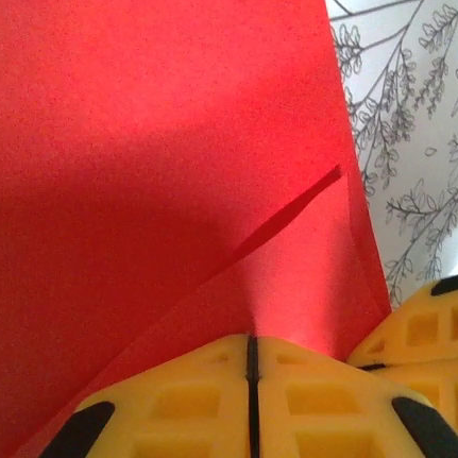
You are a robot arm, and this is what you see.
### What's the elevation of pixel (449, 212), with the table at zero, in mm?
Its height is 0 mm.

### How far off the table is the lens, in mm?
The camera is at 70 mm.

